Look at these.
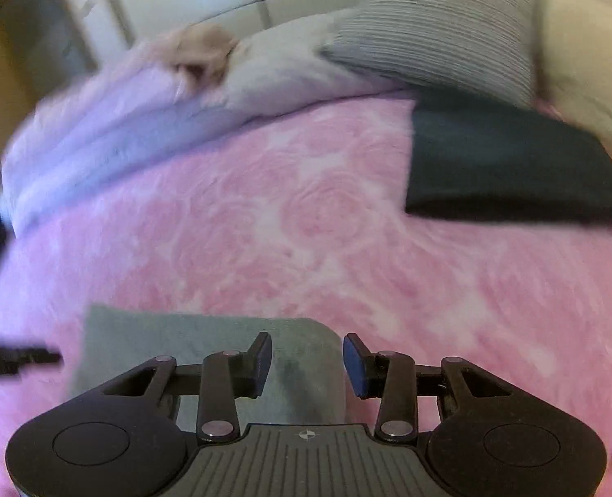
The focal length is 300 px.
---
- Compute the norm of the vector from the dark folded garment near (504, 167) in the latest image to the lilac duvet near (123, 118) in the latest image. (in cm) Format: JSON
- {"answer_cm": 66}
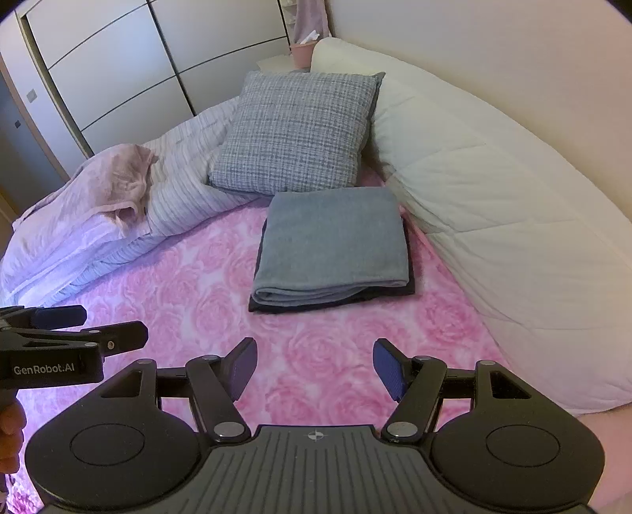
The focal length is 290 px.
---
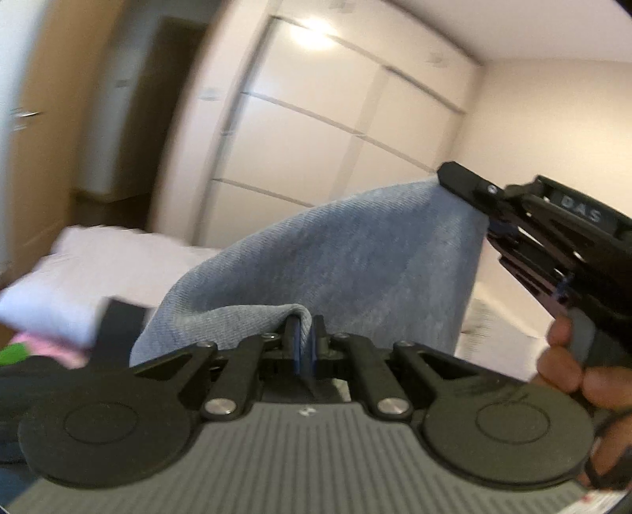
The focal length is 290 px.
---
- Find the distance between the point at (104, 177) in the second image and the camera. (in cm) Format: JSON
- {"answer_cm": 68}
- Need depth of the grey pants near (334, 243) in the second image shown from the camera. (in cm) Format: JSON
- {"answer_cm": 58}
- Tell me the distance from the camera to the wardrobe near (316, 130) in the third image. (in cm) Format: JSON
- {"answer_cm": 181}
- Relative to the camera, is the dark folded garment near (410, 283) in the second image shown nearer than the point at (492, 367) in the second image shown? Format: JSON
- {"answer": false}
